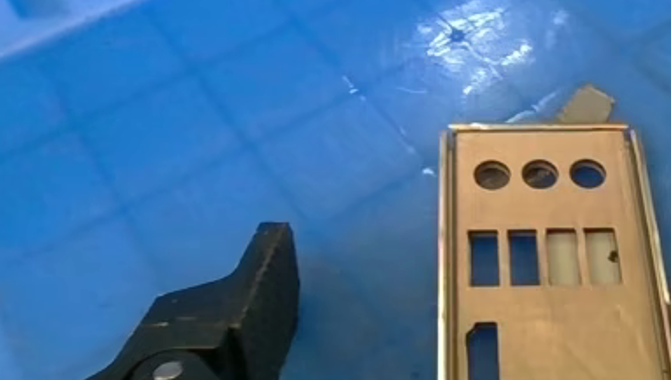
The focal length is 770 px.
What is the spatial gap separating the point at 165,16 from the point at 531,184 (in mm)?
121

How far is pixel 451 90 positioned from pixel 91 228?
0.096 meters

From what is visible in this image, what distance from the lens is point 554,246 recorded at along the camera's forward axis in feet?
0.555

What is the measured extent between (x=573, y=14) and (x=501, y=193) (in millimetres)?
69

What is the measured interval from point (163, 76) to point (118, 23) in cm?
2.8

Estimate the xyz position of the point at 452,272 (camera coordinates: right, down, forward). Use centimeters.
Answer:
(2.6, 1.8, 16.8)

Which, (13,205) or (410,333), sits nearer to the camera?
(410,333)

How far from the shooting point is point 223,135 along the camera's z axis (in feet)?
0.676

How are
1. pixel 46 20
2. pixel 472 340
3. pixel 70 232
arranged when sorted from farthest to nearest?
1. pixel 46 20
2. pixel 70 232
3. pixel 472 340

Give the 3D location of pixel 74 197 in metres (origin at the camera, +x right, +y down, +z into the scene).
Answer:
(-0.063, 0.002, 0.202)

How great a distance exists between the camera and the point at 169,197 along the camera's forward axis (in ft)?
0.647

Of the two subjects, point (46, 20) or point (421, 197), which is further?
point (46, 20)

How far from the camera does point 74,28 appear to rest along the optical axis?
23.8cm

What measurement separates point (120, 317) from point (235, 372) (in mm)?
61

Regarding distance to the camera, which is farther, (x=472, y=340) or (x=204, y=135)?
(x=204, y=135)

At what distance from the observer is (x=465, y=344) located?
0.160 meters

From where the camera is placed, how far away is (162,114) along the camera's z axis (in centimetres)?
21.4

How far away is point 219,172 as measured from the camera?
200mm

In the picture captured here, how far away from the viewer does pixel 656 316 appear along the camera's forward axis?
0.155 m

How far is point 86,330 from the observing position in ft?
0.590

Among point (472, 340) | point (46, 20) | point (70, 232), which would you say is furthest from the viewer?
point (46, 20)

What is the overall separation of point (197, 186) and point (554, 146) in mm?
89

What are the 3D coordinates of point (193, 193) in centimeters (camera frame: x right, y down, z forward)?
(-3.4, 0.1, 19.7)
